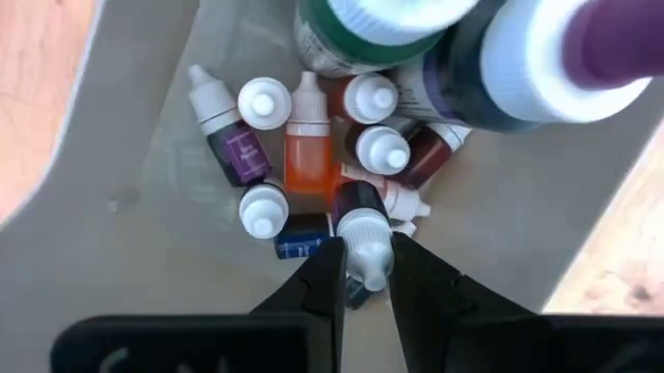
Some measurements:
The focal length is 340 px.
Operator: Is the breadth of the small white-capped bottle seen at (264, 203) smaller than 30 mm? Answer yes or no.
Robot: Yes.
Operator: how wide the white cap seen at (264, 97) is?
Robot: Around 18 mm.
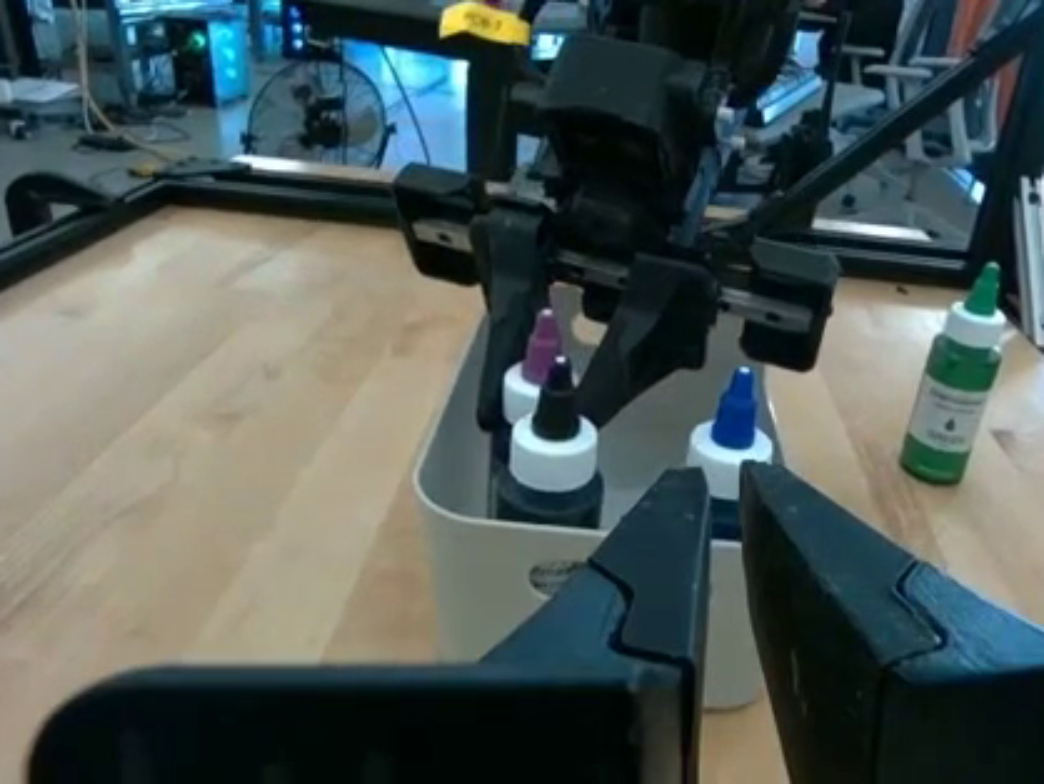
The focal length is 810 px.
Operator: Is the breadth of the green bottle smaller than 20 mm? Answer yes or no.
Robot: No.
